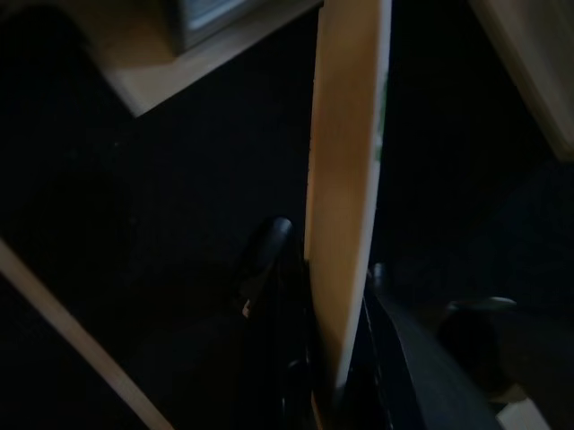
- Guess how far the thin plate at column 345, row 179 is from the lens. Give it in metres. Leave out the unit.
= 0.066
- Along the viewing direction, how far away is the point at column 247, row 78 in metres? Leave out the unit.
= 0.602
- How far back from the lens is the point at column 253, row 159 in metres? Leave out the unit.
= 0.613
- From the camera, how far is the point at column 179, row 363 in metres? Leave out the unit.
= 0.604
- What's the camera's distance to the point at column 195, row 72 in metres? Leave out the unit.
= 0.585
- How far is the point at column 307, row 356 from me, looking through this camera in metres? Leave out the unit.
= 0.067
- How much distance lies between the point at column 247, row 78 and the point at column 179, row 363, point to point in metres? Leave out the unit.
= 0.485
- Is the point at column 351, row 193 more distant from the camera than 0.03m? Return a boolean.
= true
